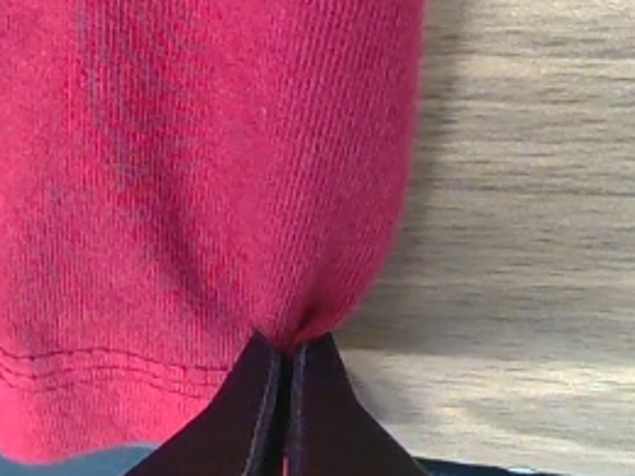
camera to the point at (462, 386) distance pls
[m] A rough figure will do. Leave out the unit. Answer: 0.15
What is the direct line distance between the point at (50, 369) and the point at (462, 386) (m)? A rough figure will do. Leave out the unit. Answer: 0.07
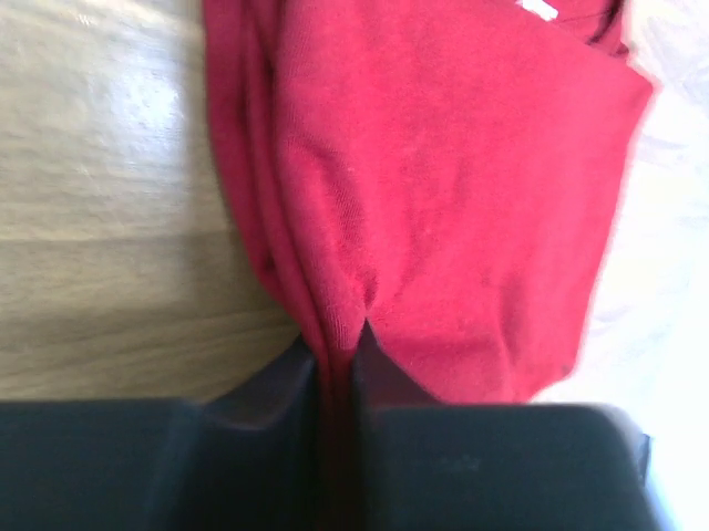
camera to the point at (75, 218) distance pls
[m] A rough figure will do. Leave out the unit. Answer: 0.10
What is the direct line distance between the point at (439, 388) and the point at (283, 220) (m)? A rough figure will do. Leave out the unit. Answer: 0.11
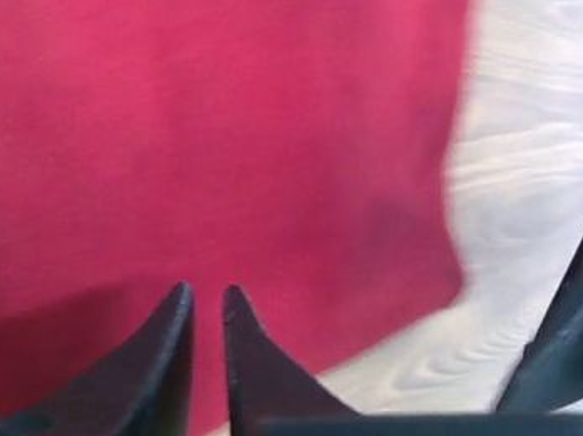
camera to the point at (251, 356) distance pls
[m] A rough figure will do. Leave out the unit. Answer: 0.10
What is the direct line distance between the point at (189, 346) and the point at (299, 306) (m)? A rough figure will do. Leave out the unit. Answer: 0.12
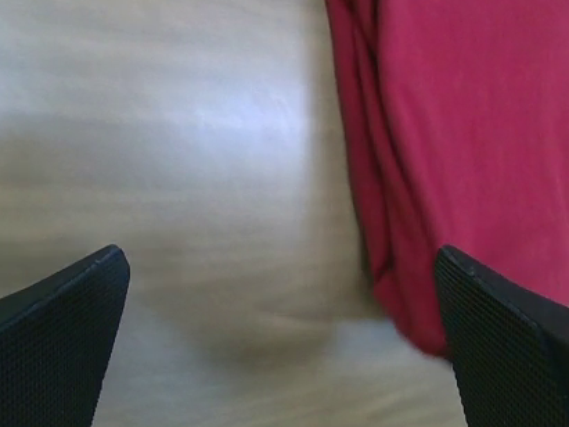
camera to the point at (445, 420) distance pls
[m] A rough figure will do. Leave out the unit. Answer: 0.32
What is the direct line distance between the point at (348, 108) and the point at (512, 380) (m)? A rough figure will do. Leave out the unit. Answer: 0.18
